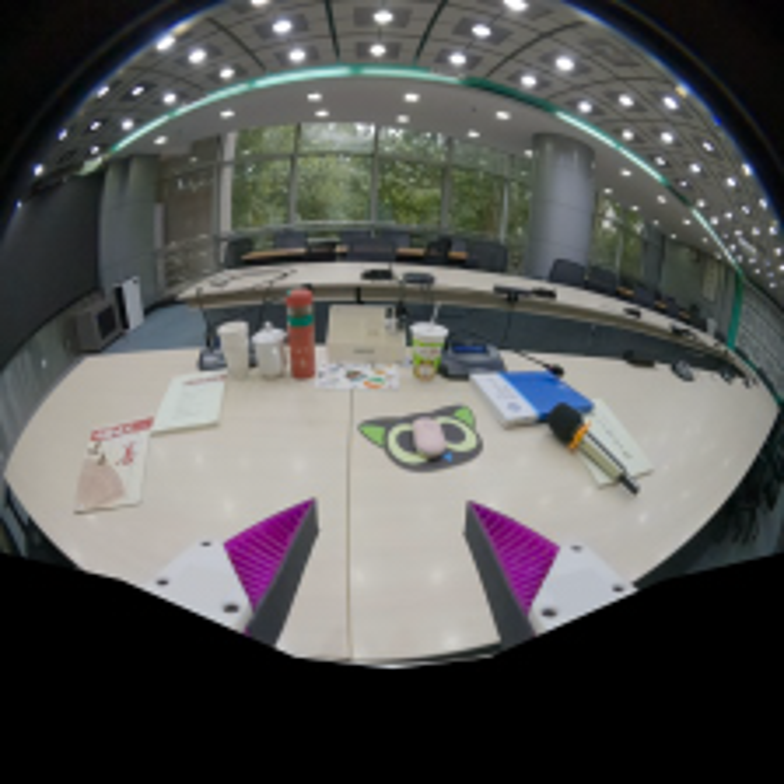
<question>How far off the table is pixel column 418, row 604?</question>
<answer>0.0 centimetres</answer>
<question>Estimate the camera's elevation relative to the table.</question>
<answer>38.5 centimetres</answer>
